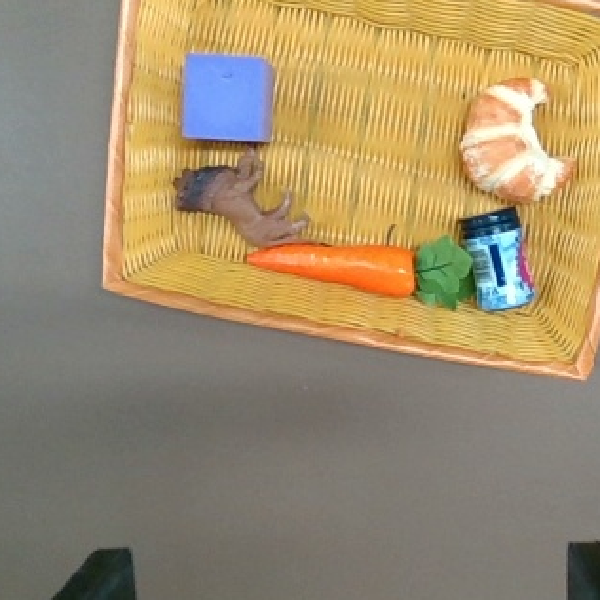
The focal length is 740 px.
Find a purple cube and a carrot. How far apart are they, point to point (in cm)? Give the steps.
Purple cube: at (228, 90), depth ≈ 55.1 cm
Carrot: at (380, 270), depth ≈ 59.9 cm
Difference across the image ≈ 17.5 cm
Depth difference = 59.9 − 55.1 = 4.8 cm
Straight-line distance = √(difference across the image² + depth difference²) = √(17.5² + 4.8²) = 18.1 cm
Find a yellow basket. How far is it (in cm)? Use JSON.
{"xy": [384, 46], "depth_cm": 60.1}
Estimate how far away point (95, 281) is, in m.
0.628
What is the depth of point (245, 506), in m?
0.649
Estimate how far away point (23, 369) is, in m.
0.638
